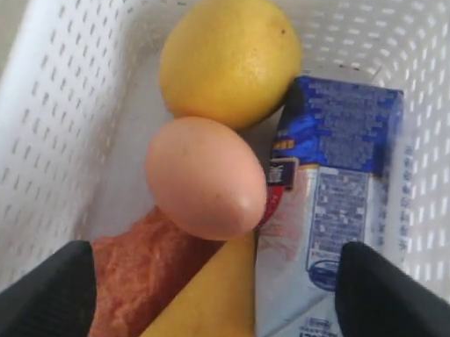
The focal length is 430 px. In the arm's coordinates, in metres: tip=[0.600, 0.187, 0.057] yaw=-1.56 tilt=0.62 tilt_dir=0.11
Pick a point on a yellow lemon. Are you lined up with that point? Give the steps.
Yellow lemon: pixel (230, 56)
Where the gripper would land if it went straight down: (223, 271)
Error right in the picture ≈ 0.003 m
Error up in the picture ≈ 0.082 m
Picture right, in the arm's axes = (cos(yaw), sin(yaw)) = (cos(-1.56), sin(-1.56)) = (0.011, -1.000)
Picture up, in the arm's axes = (-sin(yaw), cos(yaw)) = (1.000, 0.011)
Move = error right * picture right + error up * picture up = 0.003 * (0.011, -1.000) + 0.082 * (1.000, 0.011) = (0.082, -0.002) m
New position = tip + move = (0.600, 0.187) + (0.082, -0.002) = (0.682, 0.185) m
Length of the move = sqrt(0.082^2 + (-0.002)^2) = 0.082 m
Lined up (within 0.02 m)? 0.082 >= 0.02, so no
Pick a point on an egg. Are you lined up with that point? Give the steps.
Egg: pixel (206, 177)
Where the gripper would land if it went straight down: (223, 271)
Error right in the picture ≈ -0.007 m
Error up in the picture ≈ 0.034 m
Picture right, in the arm's axes = (cos(yaw), sin(yaw)) = (cos(-1.56), sin(-1.56)) = (0.011, -1.000)
Picture up, in the arm's axes = (-sin(yaw), cos(yaw)) = (1.000, 0.011)
Move = error right * picture right + error up * picture up = -0.007 * (0.011, -1.000) + 0.034 * (1.000, 0.011) = (0.034, 0.007) m
New position = tip + move = (0.600, 0.187) + (0.034, 0.007) = (0.634, 0.194) m
Length of the move = sqrt(0.034^2 + 0.007^2) = 0.035 m
Lined up (within 0.02 m)? 0.035 >= 0.02, so no
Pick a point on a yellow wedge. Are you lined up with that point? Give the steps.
Yellow wedge: pixel (202, 319)
Where the gripper would land if it went straight down: (223, 271)
Error right in the picture ≈ -0.008 m
Error up in the picture ≈ -0.017 m
Picture right, in the arm's axes = (cos(yaw), sin(yaw)) = (cos(-1.56), sin(-1.56)) = (0.011, -1.000)
Picture up, in the arm's axes = (-sin(yaw), cos(yaw)) = (1.000, 0.011)
Move = error right * picture right + error up * picture up = -0.008 * (0.011, -1.000) + (-0.017) * (1.000, 0.011) = (-0.017, 0.008) m
New position = tip + move = (0.600, 0.187) + (-0.017, 0.008) = (0.583, 0.195) m
Length of the move = sqrt((-0.017)^2 + 0.008^2) = 0.019 m
Lined up (within 0.02 m)? 0.019 < 0.02, so yes
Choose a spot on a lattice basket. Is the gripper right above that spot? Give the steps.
Lattice basket: pixel (14, 116)
Where the gripper would land if it went straight down: (223, 271)
Error right in the picture ≈ -0.065 m
Error up in the picture ≈ 0.047 m
Picture right, in the arm's axes = (cos(yaw), sin(yaw)) = (cos(-1.56), sin(-1.56)) = (0.011, -1.000)
Picture up, in the arm's axes = (-sin(yaw), cos(yaw)) = (1.000, 0.011)
Move = error right * picture right + error up * picture up = -0.065 * (0.011, -1.000) + 0.047 * (1.000, 0.011) = (0.046, 0.066) m
New position = tip + move = (0.600, 0.187) + (0.046, 0.066) = (0.646, 0.253) m
Length of the move = sqrt(0.046^2 + 0.066^2) = 0.080 m
Lined up (within 0.02 m)? 0.080 >= 0.02, so no
